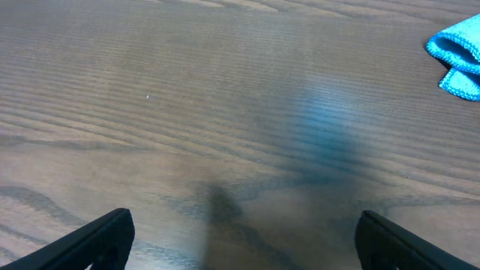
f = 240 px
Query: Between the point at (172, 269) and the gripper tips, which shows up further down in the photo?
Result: the point at (172, 269)
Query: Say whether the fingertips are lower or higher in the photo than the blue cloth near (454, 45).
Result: lower
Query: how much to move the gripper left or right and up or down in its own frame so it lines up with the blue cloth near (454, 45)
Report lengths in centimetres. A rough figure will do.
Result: 19 cm right, 5 cm up
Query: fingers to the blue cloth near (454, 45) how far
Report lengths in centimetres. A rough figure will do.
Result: 25 cm
